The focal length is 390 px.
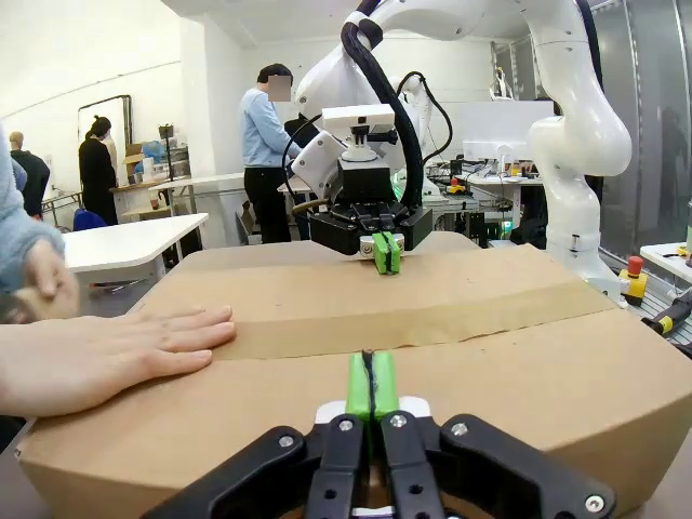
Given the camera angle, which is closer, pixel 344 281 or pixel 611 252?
pixel 344 281

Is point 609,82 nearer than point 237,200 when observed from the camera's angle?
Yes

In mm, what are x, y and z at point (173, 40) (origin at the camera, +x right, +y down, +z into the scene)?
(-2362, -3109, 4451)

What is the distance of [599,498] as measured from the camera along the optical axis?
0.064 metres

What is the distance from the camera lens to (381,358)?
142 mm

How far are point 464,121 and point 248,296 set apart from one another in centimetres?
238.0

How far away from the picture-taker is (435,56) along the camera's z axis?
4438 millimetres

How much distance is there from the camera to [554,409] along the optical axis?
144mm

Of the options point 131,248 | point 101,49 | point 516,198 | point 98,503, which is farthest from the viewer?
point 101,49

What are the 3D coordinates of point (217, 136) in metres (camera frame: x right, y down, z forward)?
(-1.362, -1.384, 3.935)

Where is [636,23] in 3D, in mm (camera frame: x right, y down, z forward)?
(2348, -1941, 2047)

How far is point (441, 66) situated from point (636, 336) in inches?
202.46

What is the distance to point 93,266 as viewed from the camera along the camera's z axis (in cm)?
85.0

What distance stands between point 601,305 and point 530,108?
2.246 metres

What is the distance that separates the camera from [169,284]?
327 mm

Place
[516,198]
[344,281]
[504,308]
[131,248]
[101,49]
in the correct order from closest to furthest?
[504,308] → [344,281] → [131,248] → [516,198] → [101,49]

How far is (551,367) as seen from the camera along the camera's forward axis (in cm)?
17.2

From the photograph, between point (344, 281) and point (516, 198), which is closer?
point (344, 281)

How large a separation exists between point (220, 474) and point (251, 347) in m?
0.135

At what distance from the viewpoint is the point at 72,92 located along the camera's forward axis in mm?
4402

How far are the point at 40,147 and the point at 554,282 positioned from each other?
264.94 inches

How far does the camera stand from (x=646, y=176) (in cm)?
259.1

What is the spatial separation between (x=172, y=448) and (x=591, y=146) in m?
0.697
